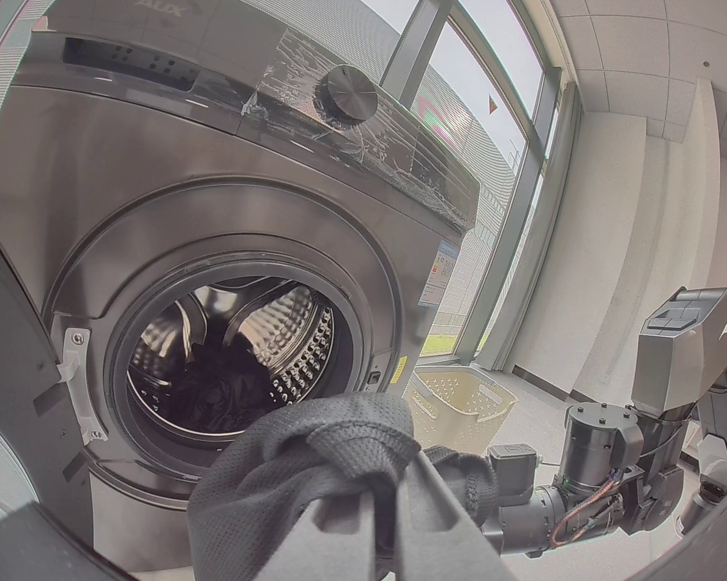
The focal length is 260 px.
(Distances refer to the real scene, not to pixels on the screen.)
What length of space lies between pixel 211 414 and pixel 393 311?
1.107 feet

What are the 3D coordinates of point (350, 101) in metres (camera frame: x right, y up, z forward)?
(-0.014, 0.176, 0.205)

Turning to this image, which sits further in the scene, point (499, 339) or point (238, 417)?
point (499, 339)

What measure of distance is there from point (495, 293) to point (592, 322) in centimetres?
93.9

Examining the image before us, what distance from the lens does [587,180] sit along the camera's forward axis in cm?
168.0

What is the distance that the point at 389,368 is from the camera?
0.414m

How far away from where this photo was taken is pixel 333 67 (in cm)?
19.8

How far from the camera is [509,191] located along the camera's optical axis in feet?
5.695

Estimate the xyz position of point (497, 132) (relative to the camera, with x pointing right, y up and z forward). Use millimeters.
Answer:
(889, 1084, 1418)

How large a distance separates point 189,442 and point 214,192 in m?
0.342

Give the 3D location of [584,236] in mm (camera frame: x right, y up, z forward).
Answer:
(1896, 492, 1713)

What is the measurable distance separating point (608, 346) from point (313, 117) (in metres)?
2.762

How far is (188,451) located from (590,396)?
2910 millimetres

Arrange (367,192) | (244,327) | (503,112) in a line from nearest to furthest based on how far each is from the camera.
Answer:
1. (367,192)
2. (244,327)
3. (503,112)

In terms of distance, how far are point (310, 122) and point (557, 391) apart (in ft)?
8.573

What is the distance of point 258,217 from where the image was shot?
8.71 inches

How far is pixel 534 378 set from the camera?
1949mm

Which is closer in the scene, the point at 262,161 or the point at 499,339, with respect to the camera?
the point at 262,161

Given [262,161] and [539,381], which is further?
[539,381]

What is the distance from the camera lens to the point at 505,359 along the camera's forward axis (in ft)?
6.655

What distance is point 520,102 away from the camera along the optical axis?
52.35 inches

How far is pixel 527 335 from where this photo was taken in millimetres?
2006

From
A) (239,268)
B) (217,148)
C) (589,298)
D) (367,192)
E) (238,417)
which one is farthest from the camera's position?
(589,298)
